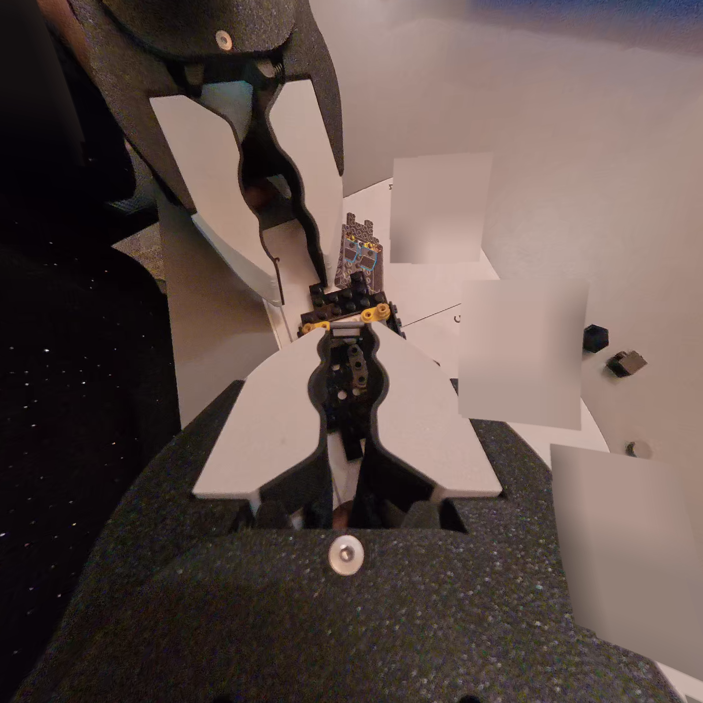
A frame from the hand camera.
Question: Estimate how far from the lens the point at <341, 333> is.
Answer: 144 millimetres.

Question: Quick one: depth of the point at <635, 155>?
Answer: 171 millimetres.

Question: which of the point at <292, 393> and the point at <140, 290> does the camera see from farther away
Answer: The point at <140, 290>.

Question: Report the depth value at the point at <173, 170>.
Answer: 119 millimetres.

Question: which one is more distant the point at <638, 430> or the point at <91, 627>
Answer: The point at <638, 430>.

